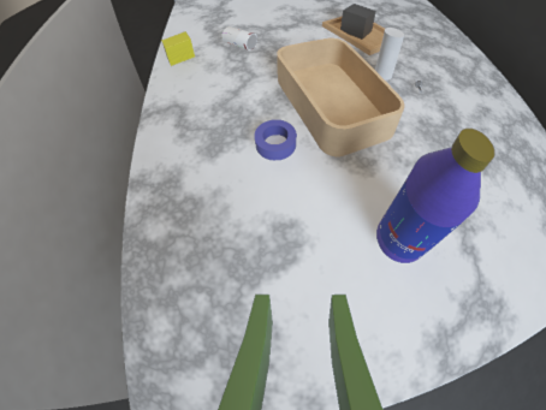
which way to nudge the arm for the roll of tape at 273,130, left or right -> Left, I think.
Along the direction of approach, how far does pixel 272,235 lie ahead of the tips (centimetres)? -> Roughly 16.4 cm.
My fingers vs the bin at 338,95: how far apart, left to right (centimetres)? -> Just about 5.7 cm to the right.
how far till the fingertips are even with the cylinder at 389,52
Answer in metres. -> About 0.376 m.
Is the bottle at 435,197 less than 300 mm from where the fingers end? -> yes
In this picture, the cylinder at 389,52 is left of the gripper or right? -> Looks like right.
